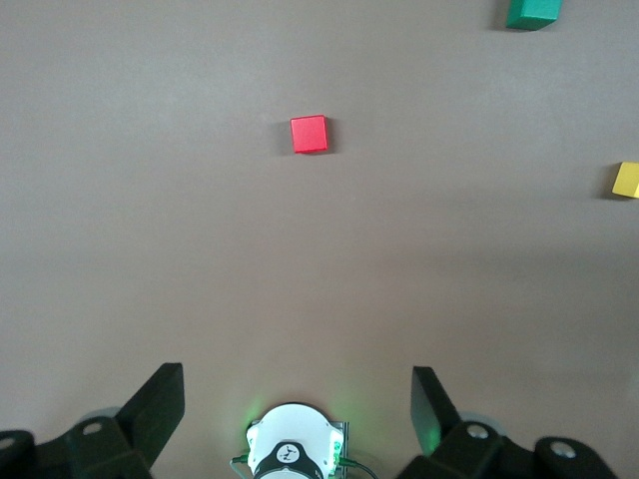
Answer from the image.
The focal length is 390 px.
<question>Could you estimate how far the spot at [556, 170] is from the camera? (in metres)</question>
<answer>The range from the camera to the spot at [556, 170] is 0.603 m.</answer>
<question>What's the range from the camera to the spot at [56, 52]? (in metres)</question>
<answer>The spot at [56, 52] is at a depth of 0.592 m.</answer>
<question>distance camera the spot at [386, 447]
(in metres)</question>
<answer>Along the camera's viewing axis, the spot at [386, 447] is 0.756 m out.</answer>
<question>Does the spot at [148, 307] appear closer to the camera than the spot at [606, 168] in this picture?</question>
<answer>no</answer>
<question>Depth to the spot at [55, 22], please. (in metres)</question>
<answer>The spot at [55, 22] appears at a camera distance of 0.581 m.</answer>
